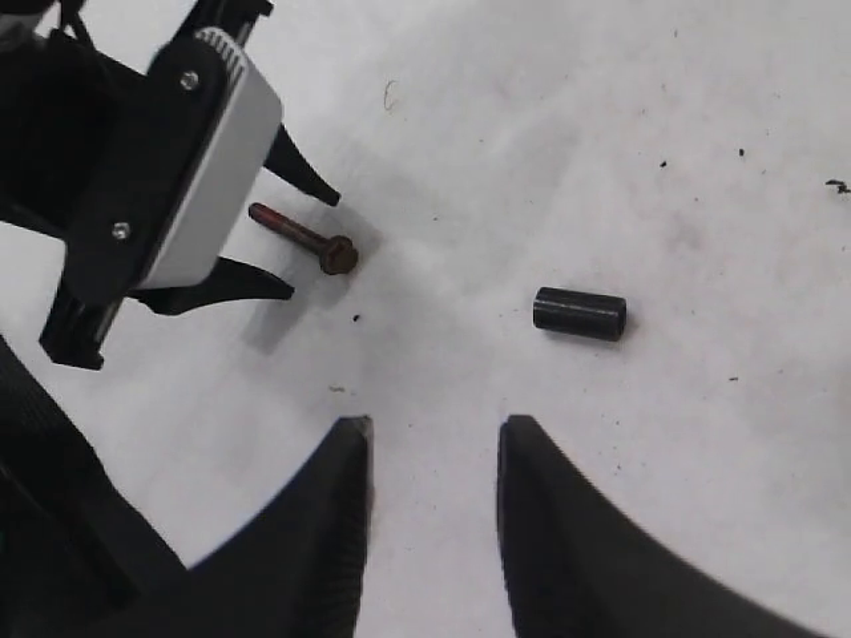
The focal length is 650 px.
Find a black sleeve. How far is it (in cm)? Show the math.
Pixel: (581, 315)
Opposite edges: (534, 307), (626, 320)
Span in the image = √((626 - 534)² + (320 - 307)²) = 93 px
Real span ≈ 3.6 cm
Depth = focal length × real span / span in the image = 650 × 3.6 / 93 = 25.2 cm
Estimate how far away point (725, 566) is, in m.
0.233
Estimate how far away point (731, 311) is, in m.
0.249
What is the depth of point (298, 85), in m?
0.362
